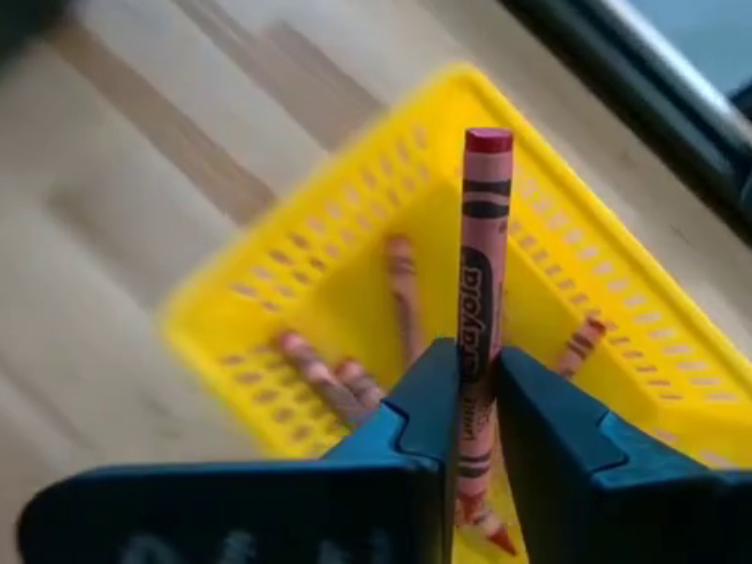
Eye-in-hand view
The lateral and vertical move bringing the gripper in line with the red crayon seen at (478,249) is 0.2 inches left and 1.1 inches up.
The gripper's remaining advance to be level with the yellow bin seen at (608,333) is 3.0 inches.
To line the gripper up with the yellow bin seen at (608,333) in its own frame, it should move 2.0 inches right and 1.3 inches down.
